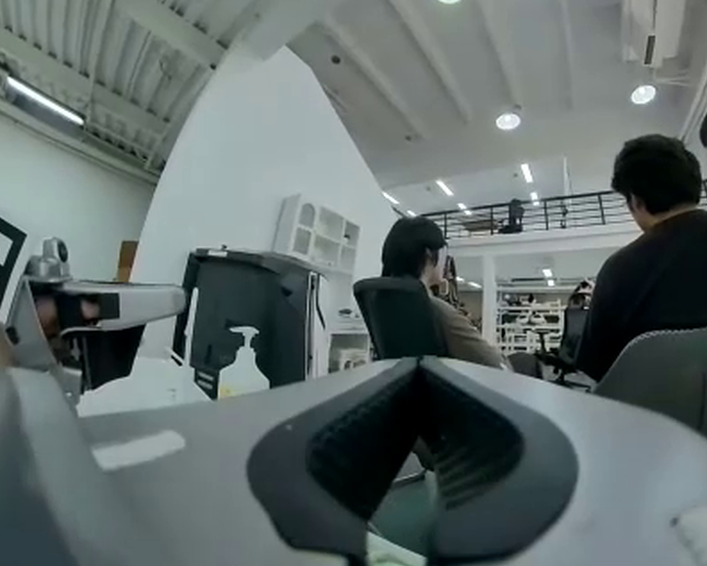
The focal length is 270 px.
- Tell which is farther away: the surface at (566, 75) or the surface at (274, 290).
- the surface at (566, 75)
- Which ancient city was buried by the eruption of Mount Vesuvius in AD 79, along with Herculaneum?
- Pompeii
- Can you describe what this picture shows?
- Two dark-haired people sit facing away in a large white indoor workspace with an upper railing, seen past a gripper's dark fingers, with a white pump bottle to the left.
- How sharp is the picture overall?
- It is somewhat soft and grainy, with little fine detail in the background.
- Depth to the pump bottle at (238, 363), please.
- 0.53 meters
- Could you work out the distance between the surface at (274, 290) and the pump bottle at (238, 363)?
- 0.74 meters
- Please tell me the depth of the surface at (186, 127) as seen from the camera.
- 1.28 meters
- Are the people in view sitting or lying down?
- Sitting
